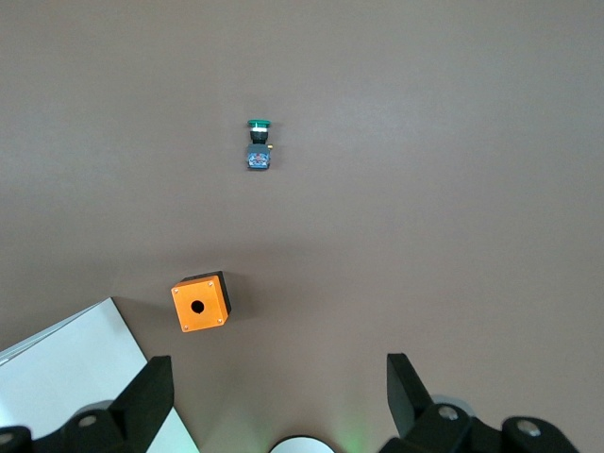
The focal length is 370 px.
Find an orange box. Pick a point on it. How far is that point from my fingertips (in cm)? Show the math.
Where the fingertips would meet: pixel (280, 360), depth ≈ 16.4 cm
Orange box: pixel (200, 296), depth ≈ 59.1 cm
Forward = object depth − fingertip depth = 59.1 − 16.4 = 42.7 cm
Right of the fingertips ≈ -15.7 cm
Down from the fingertips ≈ 5.2 cm
Straight-line distance = √(forward² + right² + down²) = √(42.7² + (-15.7)² + 5.2²) = 45.8 cm
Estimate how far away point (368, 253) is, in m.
0.641
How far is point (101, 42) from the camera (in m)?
0.595
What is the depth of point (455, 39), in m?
0.584
